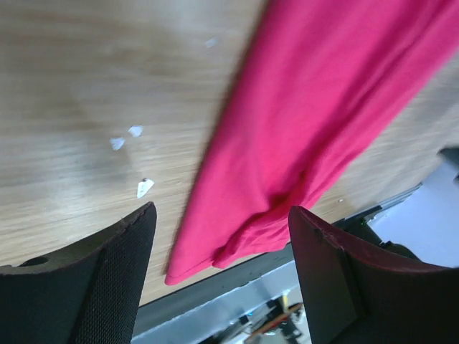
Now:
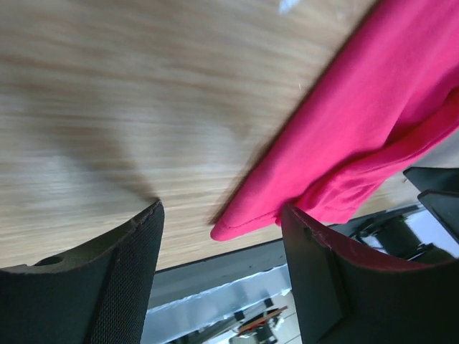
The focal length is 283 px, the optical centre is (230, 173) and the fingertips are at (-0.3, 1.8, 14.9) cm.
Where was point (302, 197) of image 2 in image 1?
[226, 246]
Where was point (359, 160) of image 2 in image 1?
[257, 220]
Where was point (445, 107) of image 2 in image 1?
[300, 182]
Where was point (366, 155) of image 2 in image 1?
[261, 215]
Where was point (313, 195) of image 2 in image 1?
[233, 244]
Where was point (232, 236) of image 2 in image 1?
[180, 279]
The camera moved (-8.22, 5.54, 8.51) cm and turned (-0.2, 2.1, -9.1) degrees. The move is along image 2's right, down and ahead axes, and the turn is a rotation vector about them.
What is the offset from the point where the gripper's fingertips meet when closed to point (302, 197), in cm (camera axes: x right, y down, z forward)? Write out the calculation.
In image 1: (226, 246)
Lens distortion: small
Corrected for the turn = (226, 246) rotated by (0.2, -2.1, 9.1) degrees = (204, 243)
Parallax in x = 204 - 302 = -98 px
Pixels from centre = 204 - 230 = -26 px
Depth = (focal length * move right - pixels from centre * move ahead) / parallax = (283 * (-8.22) - (-26) * 8.51) / (-98) = (-2326.26 - (-221.26)) / (-98) = -2105 / (-98) = 21.5 cm
Right of the camera = (x - centre x) * depth / focal length = (302 - 230) * 21.5 / 283 = 5.5 cm
Down from the camera = (y - centre y) * depth / focal length = (197 - 173) * 21.5 / 283 = 1.8 cm
Offset = (right, down, depth) - fingertips = (5.5, 1.8, 21.5) - (-0.3, 1.8, 14.9) = (5.8, 0.0, 6.6) cm
Would closing now pinch that exact spot? no
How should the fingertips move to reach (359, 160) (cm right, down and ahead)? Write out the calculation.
In image 1: (257, 220)
Lens distortion: small
Corrected for the turn = (257, 220) rotated by (0.2, -2.1, 9.1) degrees = (239, 222)
Parallax in x = 239 - 359 = -120 px
Pixels from centre = 239 - 230 = 9 px
Depth = (focal length * move right - pixels from centre * move ahead) / parallax = (283 * (-8.22) - 9 * 8.51) / (-120) = (-2326.26 - 76.59) / (-120) = -2402.85 / (-120) = 20.0 cm
Right of the camera = (x - centre x) * depth / focal length = (359 - 230) * 20.0 / 283 = 9.1 cm
Down from the camera = (y - centre y) * depth / focal length = (160 - 173) * 20.0 / 283 = -0.9 cm
Offset = (right, down, depth) - fingertips = (9.1, -0.9, 20.0) - (-0.3, 1.8, 14.9) = (9.4, -2.7, 5.1) cm
Would closing now pinch that exact spot? no
